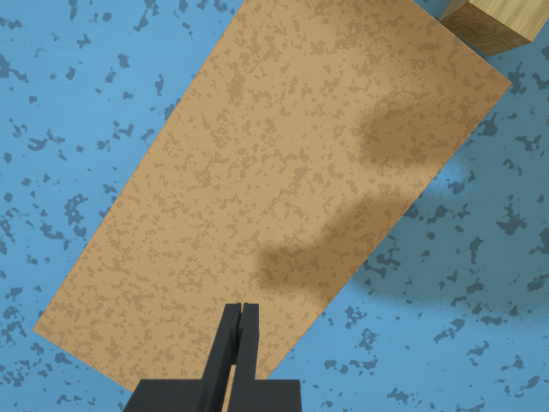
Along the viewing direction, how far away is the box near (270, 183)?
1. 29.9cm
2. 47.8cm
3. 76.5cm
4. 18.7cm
4
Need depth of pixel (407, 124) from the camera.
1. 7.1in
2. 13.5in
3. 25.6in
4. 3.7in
1
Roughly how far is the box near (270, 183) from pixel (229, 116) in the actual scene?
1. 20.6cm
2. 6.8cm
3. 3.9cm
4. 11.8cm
3
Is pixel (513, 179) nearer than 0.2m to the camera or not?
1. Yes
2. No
2
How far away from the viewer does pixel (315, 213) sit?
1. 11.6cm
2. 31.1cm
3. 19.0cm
3
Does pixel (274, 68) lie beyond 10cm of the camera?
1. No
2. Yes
2
